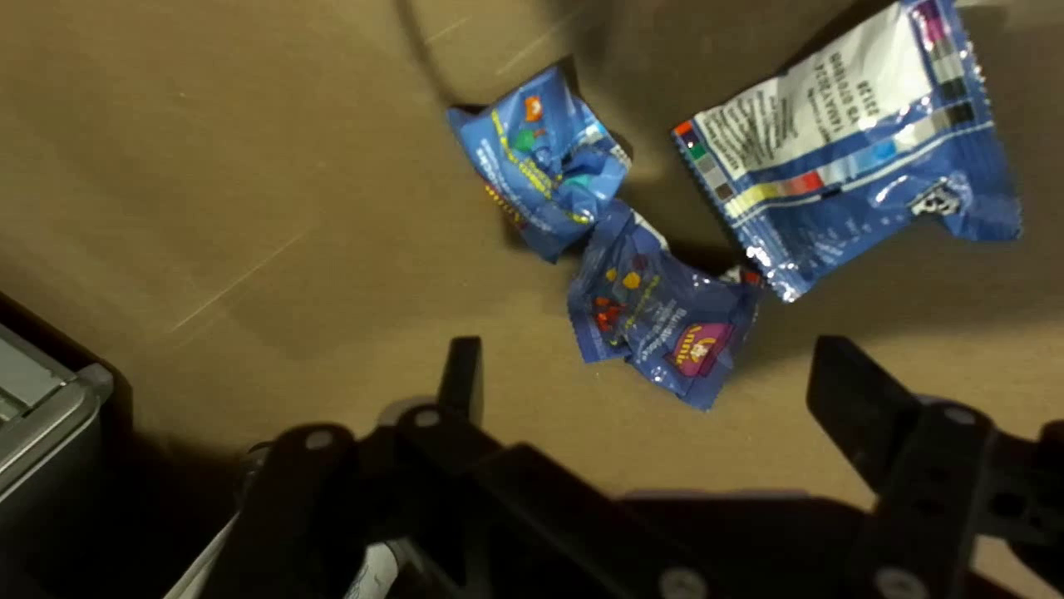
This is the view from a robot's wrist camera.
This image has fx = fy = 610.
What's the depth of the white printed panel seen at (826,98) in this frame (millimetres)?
163
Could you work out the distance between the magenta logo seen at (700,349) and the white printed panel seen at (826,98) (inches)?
3.8
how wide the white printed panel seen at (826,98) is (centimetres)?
2.4
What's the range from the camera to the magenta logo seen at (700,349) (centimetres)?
22.5
